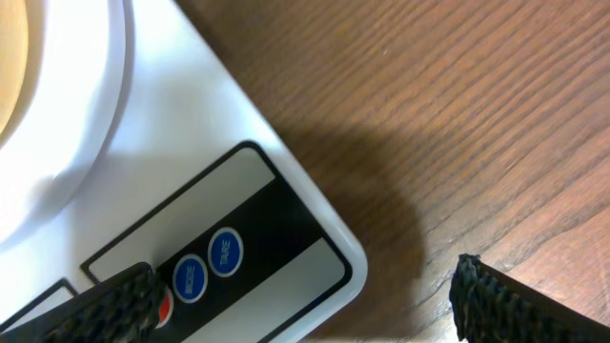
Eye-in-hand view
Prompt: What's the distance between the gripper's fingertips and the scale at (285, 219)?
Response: 2.0 cm.

